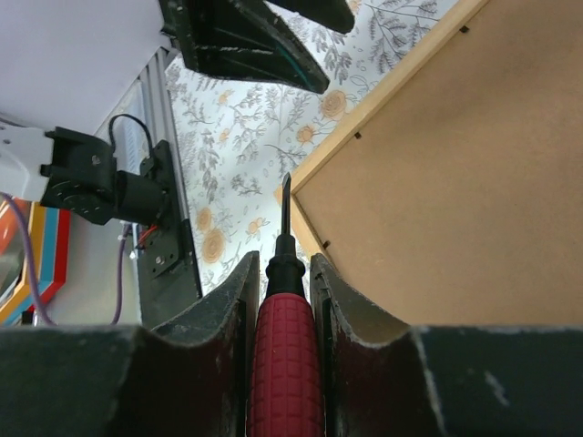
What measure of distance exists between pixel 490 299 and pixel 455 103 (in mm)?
136

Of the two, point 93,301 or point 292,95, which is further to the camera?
point 93,301

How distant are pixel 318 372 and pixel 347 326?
0.032m

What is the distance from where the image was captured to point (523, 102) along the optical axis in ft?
0.726

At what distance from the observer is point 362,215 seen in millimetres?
279

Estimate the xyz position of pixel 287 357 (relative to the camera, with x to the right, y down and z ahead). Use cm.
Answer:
(-0.1, 3.8, 9.9)

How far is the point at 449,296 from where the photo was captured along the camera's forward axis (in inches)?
8.85

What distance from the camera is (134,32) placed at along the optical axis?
0.593 m

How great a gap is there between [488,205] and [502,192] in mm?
11

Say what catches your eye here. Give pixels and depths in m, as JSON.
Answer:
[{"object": "screwdriver", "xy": [284, 346], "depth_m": 0.102}]

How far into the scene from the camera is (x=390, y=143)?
27.6cm

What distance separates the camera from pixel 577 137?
0.655 feet

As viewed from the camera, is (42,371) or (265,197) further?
(265,197)

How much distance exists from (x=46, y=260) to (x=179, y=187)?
13.62 inches

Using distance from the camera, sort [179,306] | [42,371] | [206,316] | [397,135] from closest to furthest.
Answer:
1. [42,371]
2. [206,316]
3. [397,135]
4. [179,306]

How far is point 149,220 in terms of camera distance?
46.0cm

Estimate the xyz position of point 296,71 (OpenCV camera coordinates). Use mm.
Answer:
(4, -88, 210)

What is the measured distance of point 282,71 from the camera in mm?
214
